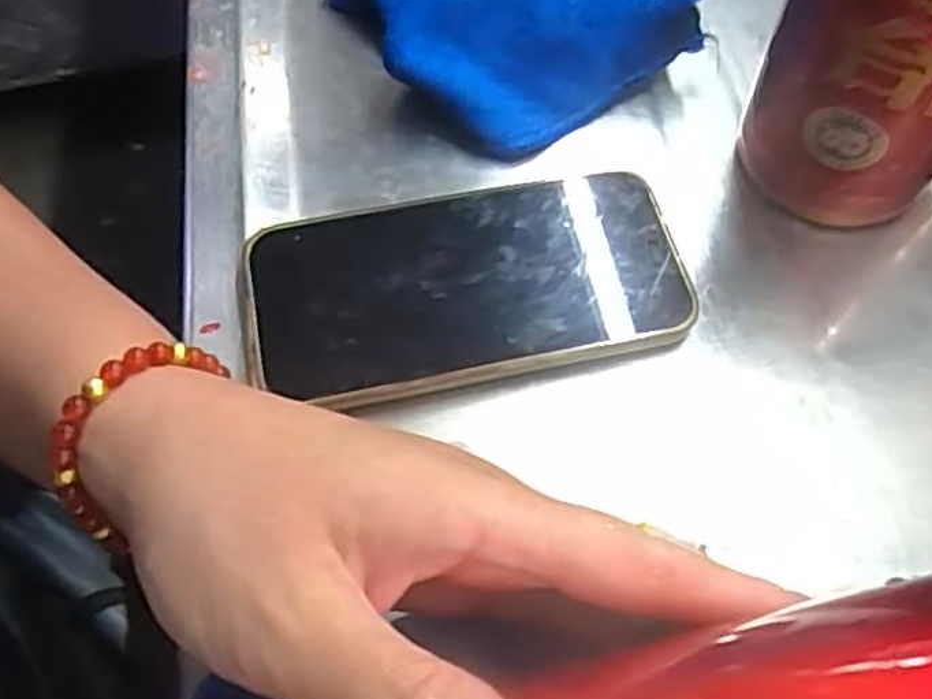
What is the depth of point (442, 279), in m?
0.319
